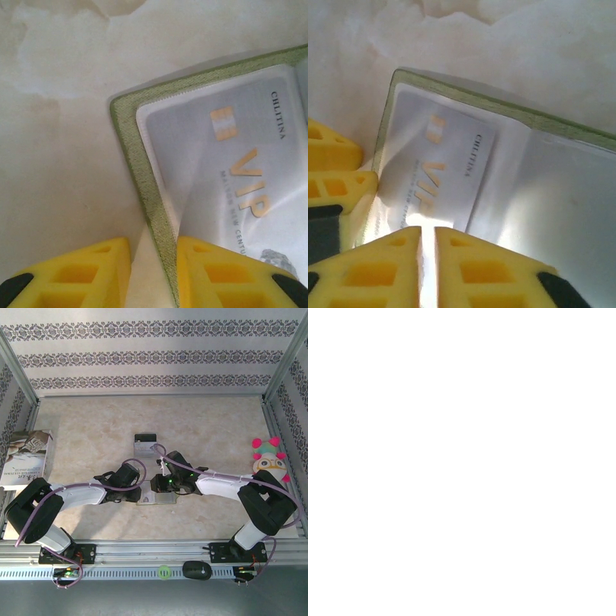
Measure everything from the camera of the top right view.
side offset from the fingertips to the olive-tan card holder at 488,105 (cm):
2.5 right
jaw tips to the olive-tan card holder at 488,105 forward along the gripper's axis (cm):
4.7
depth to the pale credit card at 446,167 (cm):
13.3
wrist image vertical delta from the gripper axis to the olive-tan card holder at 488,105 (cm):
2.7 up
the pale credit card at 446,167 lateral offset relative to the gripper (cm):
0.8 right
